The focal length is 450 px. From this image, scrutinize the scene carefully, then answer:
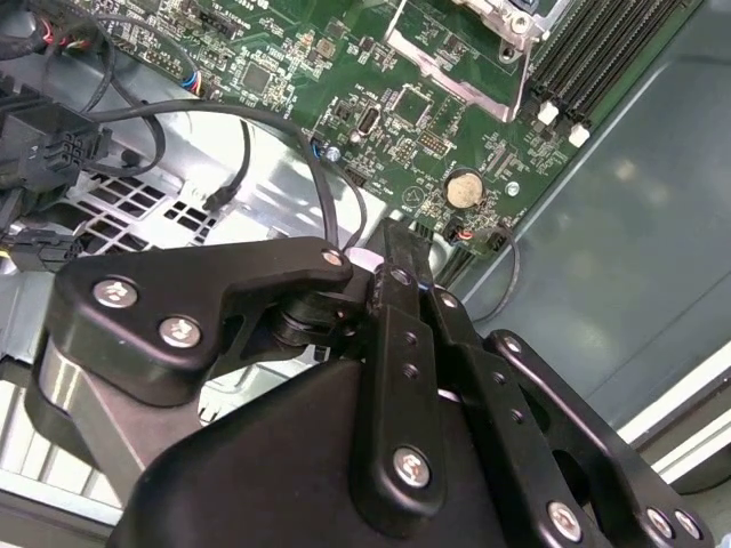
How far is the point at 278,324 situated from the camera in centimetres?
11.0

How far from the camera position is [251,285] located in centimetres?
9.0

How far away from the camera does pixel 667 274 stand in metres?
0.158

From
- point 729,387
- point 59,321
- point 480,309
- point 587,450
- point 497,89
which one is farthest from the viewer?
point 480,309

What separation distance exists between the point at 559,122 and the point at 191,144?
19.9 centimetres

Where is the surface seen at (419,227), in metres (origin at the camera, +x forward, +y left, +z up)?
(0.282, -0.035, 0.027)

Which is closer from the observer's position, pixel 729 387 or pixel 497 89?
pixel 729 387

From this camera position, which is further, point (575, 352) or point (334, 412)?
point (575, 352)

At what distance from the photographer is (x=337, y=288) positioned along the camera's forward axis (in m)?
0.113

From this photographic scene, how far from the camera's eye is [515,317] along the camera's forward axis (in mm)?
228

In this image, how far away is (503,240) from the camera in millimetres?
263

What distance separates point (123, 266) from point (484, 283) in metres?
0.226

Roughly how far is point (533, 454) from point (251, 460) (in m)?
0.048

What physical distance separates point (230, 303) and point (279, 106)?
0.177 metres

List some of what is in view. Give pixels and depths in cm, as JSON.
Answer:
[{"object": "round coin battery", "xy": [463, 190], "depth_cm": 25.0}]

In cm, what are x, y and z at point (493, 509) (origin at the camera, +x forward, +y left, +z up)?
(7.1, -2.1, -3.8)

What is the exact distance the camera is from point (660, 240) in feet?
0.553

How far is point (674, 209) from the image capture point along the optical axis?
170 millimetres
